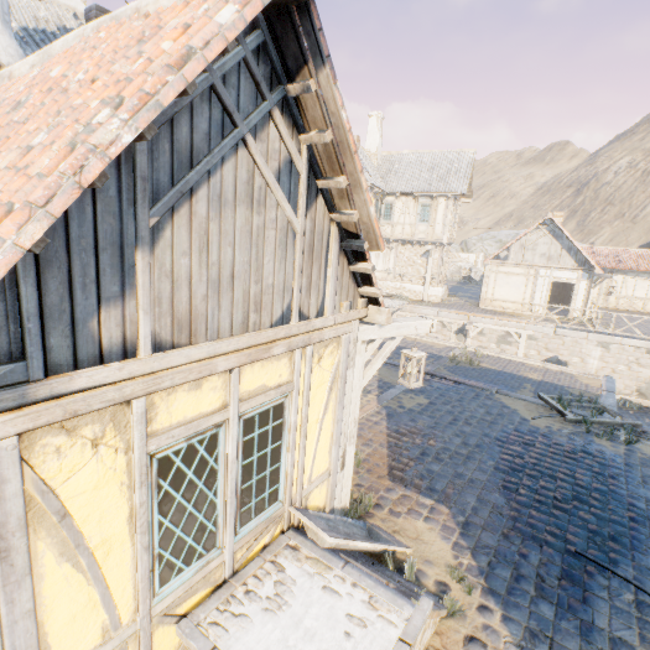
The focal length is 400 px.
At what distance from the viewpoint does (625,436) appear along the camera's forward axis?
30.3 feet

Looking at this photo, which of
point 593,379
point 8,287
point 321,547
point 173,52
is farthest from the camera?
point 593,379

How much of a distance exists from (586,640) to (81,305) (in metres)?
5.83

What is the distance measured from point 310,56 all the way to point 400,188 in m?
25.0

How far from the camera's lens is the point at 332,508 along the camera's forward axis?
5.33 m

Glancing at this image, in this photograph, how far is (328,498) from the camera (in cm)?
520

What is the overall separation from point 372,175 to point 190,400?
2461 cm

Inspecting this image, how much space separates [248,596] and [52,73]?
16.3 feet

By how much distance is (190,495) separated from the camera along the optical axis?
3.20 meters

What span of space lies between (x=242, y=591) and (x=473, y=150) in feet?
93.4

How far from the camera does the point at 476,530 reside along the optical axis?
5826 millimetres

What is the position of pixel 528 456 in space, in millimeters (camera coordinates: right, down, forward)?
(4011, 2597, 8039)

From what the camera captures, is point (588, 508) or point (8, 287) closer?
point (8, 287)

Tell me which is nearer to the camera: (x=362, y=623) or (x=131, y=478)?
(x=131, y=478)

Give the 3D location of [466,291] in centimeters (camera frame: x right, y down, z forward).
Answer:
(1211, -291, 3464)

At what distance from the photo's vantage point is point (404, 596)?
3.78 metres

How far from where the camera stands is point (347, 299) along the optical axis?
15.5 ft

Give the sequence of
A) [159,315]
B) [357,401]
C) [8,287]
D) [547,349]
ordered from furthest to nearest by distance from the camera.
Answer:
[547,349], [357,401], [159,315], [8,287]

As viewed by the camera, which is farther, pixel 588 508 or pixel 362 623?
pixel 588 508

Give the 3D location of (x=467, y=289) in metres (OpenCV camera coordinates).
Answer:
(12.91, -3.30, 36.61)

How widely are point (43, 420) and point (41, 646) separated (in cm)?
151

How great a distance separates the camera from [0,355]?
1.96 m

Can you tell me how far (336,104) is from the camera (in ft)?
10.5
